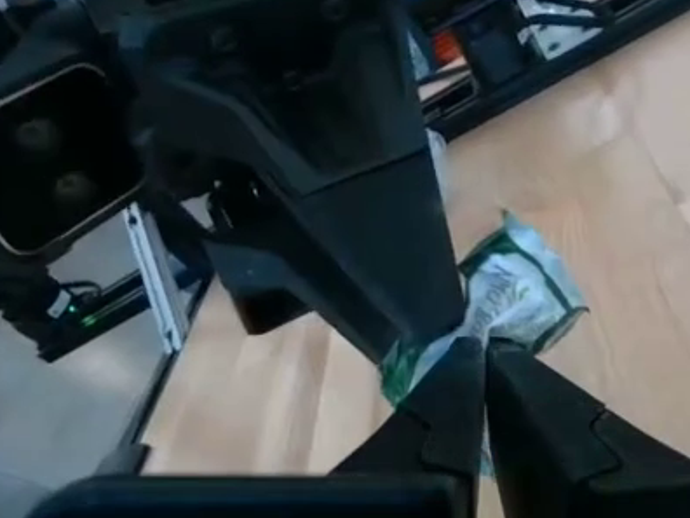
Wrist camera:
Q1. If I'm looking through this camera, how far away is point (497, 28)?
A1. Approx. 444mm

Q2. what depth is point (257, 351) at
A2. Approx. 445mm

Q3. depth of point (263, 89)
A3. Approx. 126mm

